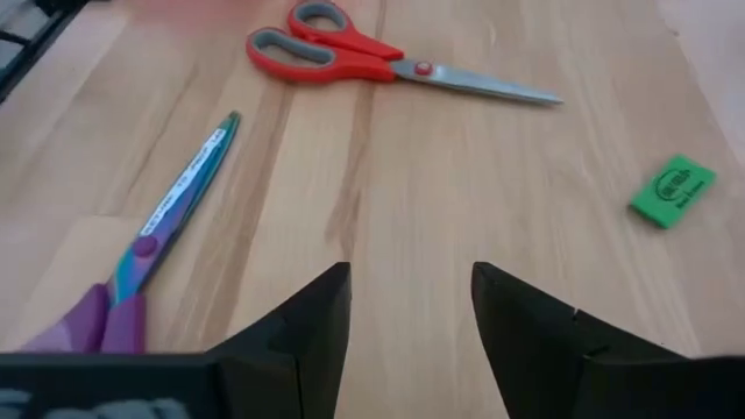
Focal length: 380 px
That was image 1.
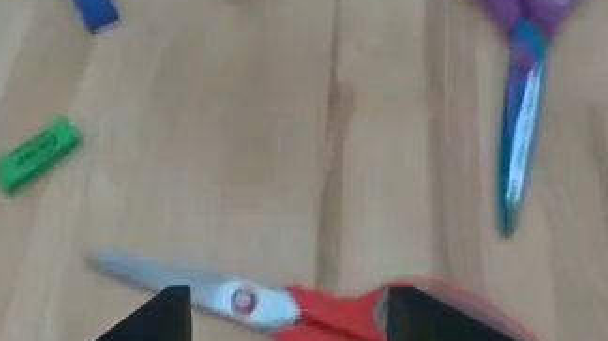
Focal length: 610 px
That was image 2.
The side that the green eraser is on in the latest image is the left.
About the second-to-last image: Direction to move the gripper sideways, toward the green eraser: right.
